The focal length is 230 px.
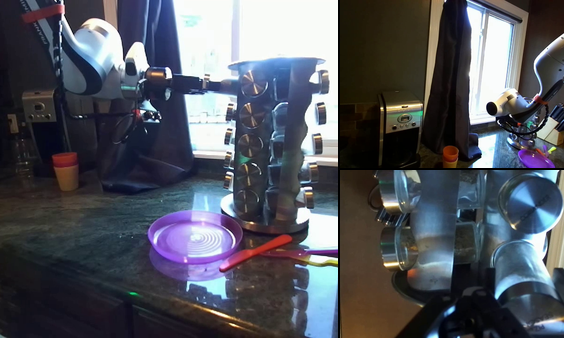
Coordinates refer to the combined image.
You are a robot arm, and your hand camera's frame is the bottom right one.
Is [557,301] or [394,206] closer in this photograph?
[557,301]

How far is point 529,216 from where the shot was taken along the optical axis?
191 millimetres

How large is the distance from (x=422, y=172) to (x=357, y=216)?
1.393ft

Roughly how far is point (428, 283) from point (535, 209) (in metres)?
0.124

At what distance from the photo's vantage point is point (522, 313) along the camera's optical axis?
5.17 inches

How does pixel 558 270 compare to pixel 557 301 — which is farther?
pixel 558 270

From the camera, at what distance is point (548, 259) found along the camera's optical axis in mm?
663

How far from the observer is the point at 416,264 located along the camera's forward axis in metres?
0.237

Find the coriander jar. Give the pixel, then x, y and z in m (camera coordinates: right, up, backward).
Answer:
(532, 205), at (0.069, 0.042, -0.188)

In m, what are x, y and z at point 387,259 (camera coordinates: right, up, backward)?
(-0.065, -0.006, -0.244)

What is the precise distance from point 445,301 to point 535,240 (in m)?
0.129

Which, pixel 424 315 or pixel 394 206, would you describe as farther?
pixel 394 206

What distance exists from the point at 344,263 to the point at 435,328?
59.0 cm

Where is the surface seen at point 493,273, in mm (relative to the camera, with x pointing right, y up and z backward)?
(28, -13, -149)

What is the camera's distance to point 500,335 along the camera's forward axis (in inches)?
3.28

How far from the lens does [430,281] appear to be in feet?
0.757

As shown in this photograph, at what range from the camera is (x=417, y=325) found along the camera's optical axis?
0.323 ft

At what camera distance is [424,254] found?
9.19 inches
